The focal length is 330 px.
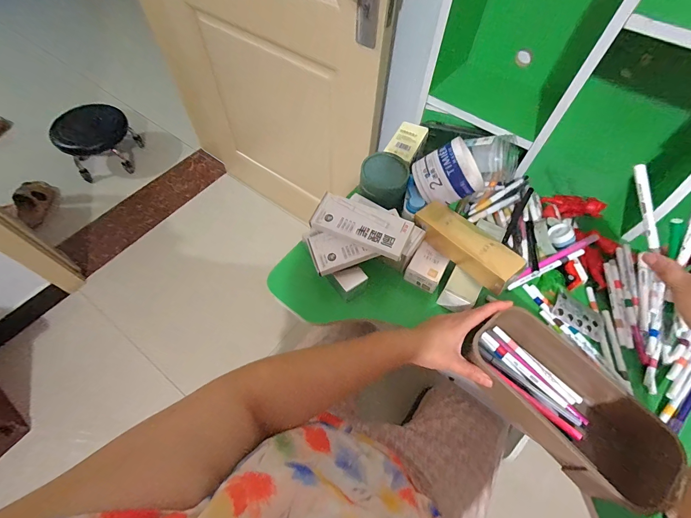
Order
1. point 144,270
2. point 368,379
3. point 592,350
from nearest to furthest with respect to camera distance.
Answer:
point 368,379
point 592,350
point 144,270

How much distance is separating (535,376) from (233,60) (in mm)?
1514

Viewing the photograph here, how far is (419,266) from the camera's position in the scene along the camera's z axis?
1.746ft

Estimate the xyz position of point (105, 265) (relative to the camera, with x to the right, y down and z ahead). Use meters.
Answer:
(-0.955, 0.026, 1.307)

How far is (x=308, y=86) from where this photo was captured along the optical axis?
1.712 m

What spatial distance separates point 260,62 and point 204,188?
2.030 ft

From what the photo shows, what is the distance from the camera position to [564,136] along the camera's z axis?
65.0 centimetres

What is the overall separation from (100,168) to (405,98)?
4.456 feet

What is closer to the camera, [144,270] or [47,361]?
[47,361]

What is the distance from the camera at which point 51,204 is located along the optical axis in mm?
1394

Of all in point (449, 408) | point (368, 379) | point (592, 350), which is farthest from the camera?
point (449, 408)

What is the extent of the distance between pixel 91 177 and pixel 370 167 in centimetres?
149.7

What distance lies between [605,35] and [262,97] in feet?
4.974

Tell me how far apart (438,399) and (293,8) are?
60.27 inches

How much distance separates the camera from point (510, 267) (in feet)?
1.519

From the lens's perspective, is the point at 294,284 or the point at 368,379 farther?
the point at 294,284

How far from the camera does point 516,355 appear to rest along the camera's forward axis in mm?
482

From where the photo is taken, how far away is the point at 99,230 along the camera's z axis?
141.8cm

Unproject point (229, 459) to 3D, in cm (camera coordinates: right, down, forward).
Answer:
(-11.5, 19.8, 32.4)

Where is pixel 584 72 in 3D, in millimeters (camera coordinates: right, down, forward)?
(344, -269, 472)

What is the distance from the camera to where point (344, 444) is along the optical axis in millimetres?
432

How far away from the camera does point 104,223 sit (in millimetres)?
1428

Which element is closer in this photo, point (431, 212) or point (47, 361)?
point (431, 212)
